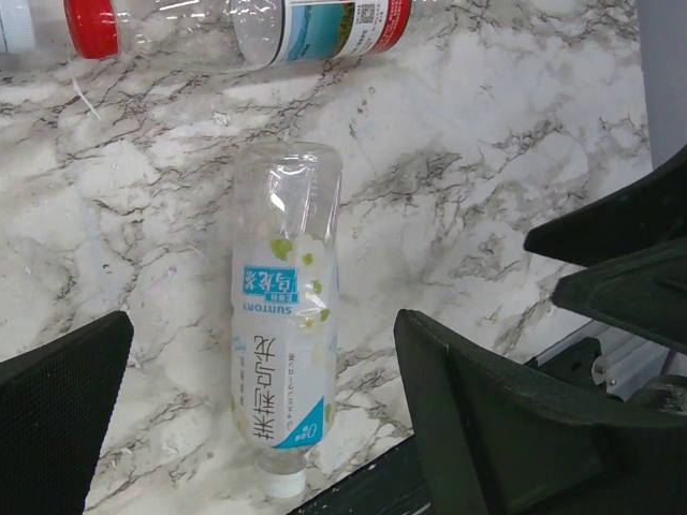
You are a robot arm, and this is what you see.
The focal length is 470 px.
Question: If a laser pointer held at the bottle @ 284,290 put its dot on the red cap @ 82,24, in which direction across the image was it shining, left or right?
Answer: left

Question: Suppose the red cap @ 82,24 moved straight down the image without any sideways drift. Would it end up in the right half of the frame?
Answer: no

